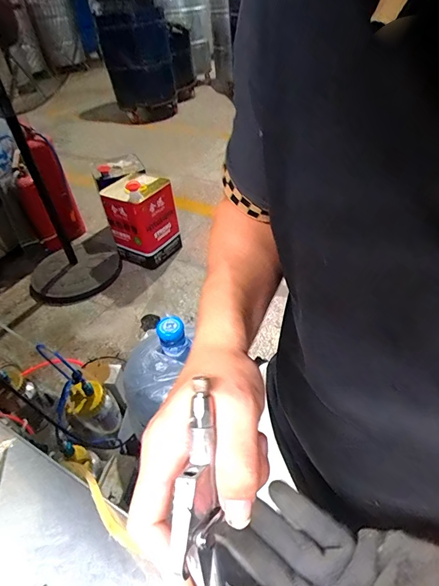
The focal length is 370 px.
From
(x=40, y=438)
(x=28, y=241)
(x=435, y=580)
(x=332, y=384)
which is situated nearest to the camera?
(x=435, y=580)

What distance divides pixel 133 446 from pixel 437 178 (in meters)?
0.941

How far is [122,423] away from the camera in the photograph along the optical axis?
0.962m

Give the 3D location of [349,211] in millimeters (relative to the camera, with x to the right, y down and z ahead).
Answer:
(72, -45, 203)

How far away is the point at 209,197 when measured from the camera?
2.509 m

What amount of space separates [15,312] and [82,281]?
0.322 m

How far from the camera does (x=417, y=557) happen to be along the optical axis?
20.2cm

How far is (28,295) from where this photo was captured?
5.843 ft

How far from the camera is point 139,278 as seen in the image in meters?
1.702

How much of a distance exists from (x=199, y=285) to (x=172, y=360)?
901 millimetres

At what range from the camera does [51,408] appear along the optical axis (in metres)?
1.095

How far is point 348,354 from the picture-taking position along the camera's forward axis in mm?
243

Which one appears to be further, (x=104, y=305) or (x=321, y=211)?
(x=104, y=305)

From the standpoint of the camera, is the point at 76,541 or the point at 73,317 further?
the point at 73,317

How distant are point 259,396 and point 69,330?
1.474 m

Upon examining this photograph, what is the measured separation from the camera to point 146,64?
242.6 centimetres

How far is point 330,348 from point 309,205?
0.327 ft

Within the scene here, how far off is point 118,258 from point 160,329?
1.139 metres

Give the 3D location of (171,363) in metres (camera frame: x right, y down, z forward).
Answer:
(-0.105, 0.153, 0.795)

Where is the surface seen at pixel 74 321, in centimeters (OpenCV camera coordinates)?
(-62.5, 12.2, 157.9)

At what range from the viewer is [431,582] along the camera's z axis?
0.595ft

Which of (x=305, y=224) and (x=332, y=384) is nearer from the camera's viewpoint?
(x=305, y=224)

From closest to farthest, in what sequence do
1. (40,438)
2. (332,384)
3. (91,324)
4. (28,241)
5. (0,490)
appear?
(332,384), (0,490), (40,438), (91,324), (28,241)
